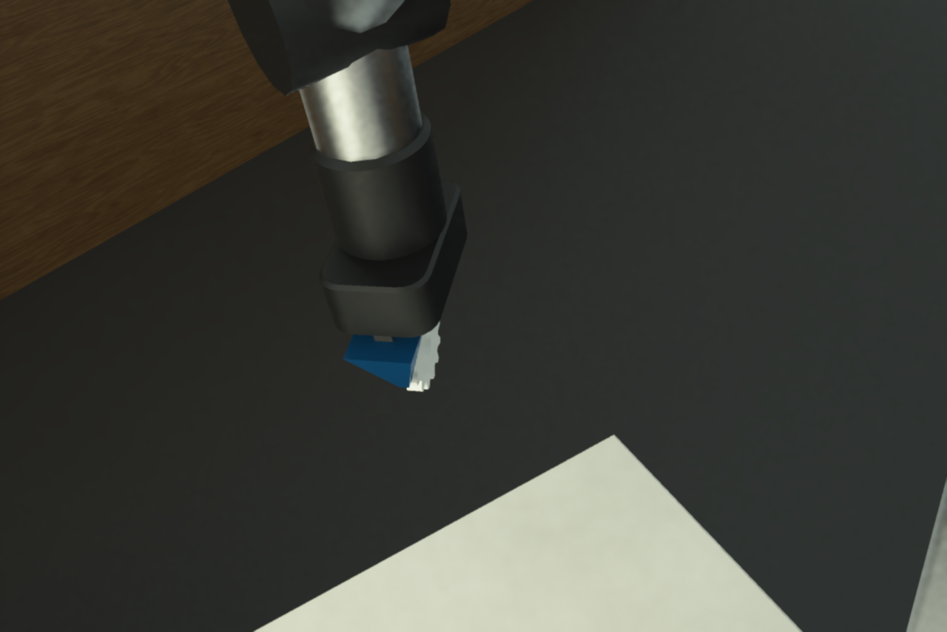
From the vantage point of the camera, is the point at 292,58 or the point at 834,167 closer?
the point at 292,58

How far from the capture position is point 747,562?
134.7cm

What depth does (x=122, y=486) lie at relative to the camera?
1761 mm

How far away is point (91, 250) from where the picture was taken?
2620mm

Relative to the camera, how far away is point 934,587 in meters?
0.150

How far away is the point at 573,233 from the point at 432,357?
5.673ft

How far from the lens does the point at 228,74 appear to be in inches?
108.57

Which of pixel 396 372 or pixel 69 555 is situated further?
pixel 69 555

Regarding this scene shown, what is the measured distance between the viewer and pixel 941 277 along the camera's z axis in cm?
178.6

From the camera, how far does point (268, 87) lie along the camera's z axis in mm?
2879

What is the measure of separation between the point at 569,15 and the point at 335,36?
336.7 centimetres

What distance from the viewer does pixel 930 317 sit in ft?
5.575

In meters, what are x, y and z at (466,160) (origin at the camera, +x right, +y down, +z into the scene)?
(-0.023, -0.506, 2.616)

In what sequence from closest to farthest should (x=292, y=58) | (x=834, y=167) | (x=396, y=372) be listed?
1. (x=292, y=58)
2. (x=396, y=372)
3. (x=834, y=167)

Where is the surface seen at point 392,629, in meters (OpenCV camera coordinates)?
(-0.049, 0.188, 0.483)

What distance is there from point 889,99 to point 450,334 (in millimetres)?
1546

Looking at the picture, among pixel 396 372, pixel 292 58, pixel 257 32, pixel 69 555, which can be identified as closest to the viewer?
pixel 292 58

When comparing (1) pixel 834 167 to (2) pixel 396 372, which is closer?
(2) pixel 396 372

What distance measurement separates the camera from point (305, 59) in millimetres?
314

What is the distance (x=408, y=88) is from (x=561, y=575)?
302mm

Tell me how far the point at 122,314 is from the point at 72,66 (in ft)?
2.533

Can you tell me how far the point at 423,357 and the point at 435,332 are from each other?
0.089 feet

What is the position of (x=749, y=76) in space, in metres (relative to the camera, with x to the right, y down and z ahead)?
(0.923, -0.802, 2.697)
